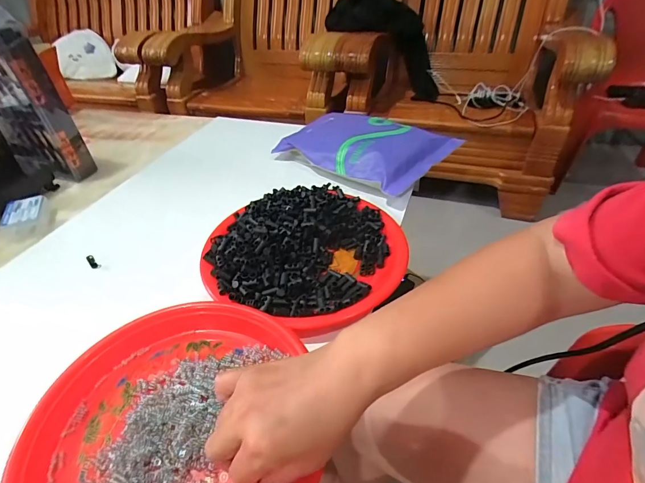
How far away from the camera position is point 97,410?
0.329 m

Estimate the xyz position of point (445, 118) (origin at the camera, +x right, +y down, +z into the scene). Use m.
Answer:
(0.433, -0.431, 1.317)

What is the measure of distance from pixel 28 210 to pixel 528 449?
78.1 cm

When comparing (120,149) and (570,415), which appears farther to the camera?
(120,149)

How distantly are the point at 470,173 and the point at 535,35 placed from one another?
654mm

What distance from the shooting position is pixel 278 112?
148.7cm

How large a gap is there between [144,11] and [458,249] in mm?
2051

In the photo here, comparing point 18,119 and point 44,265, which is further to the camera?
point 18,119

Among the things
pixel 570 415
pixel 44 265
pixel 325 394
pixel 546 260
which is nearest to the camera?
pixel 325 394

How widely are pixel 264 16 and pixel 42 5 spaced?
1.418m

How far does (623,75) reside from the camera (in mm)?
1324

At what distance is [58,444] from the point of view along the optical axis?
0.303 m

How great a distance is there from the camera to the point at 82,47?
1958mm

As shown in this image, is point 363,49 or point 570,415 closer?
point 570,415

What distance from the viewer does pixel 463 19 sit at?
4.649ft

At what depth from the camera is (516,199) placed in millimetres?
1300

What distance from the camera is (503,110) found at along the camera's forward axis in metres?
1.236

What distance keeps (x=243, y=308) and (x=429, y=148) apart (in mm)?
431

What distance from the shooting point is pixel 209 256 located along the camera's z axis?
45.2cm

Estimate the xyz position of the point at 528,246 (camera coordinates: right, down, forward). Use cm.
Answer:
(17.0, 0.5, 30.6)

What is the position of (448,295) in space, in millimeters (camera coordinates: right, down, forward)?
(101, 44, 294)

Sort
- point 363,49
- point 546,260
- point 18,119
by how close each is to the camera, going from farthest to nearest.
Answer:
point 363,49, point 18,119, point 546,260

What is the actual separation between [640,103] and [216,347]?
5.127 ft
